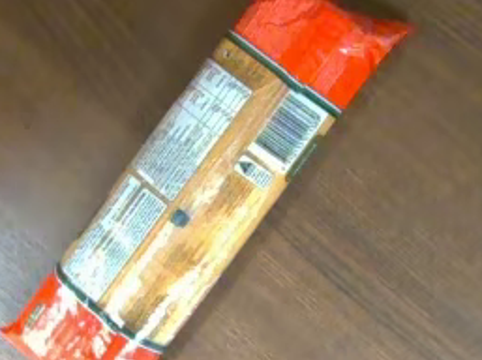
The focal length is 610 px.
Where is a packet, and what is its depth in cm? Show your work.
Pixel: (210, 184)
Endpoints: (144, 143), (256, 226)
Span in pixels = √((256 − 144)² + (226 − 143)²) = 139 px
Actual span ≈ 8.3 cm
Distance from the camera = focal length × actual span ÷ span in pixels = 610 × 8.3 ÷ 139 = 36.4 cm
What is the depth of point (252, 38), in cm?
35.2
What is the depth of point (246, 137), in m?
0.35
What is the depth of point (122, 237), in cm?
36.3
